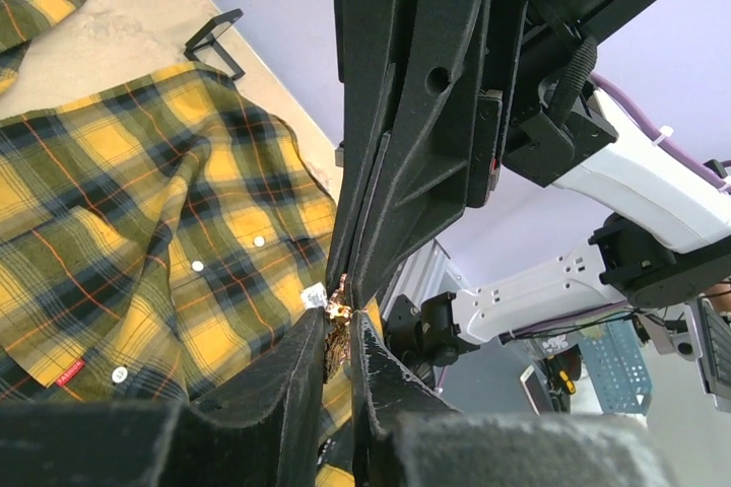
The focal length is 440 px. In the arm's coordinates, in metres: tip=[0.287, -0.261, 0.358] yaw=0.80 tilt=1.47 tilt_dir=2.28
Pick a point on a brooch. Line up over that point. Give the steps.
Brooch: at (336, 300)
Where the gripper would land: (73, 447)
Error right in the image ≈ -0.007 m (measured parallel to the ground, though from here the point appears right of the landing spot)
Error up in the image ≈ 0.002 m
Image right, in the arm's axes = (cos(yaw), sin(yaw)) = (cos(0.80), sin(0.80)) = (0.697, 0.717)
Image up, in the arm's axes = (-sin(yaw), cos(yaw)) = (-0.717, 0.697)
Move = error right × image right + error up × image up = -0.007 × (0.697, 0.717) + 0.002 × (-0.717, 0.697) = (-0.006, -0.004) m
Goal = tip + move = (0.287, -0.261) + (-0.006, -0.004) = (0.281, -0.265) m
Length of the move = √((-0.006)² + (-0.004)²) = 0.007 m
Already lined up (within 0.02 m)? 0.007 < 0.02, so yes
